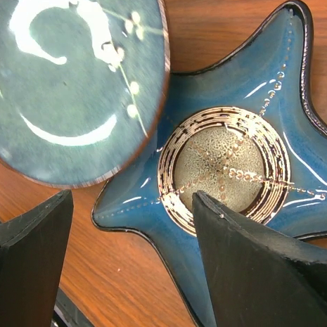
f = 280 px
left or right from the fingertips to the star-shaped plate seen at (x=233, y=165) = right
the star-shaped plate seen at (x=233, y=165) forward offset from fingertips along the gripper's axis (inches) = 2.0
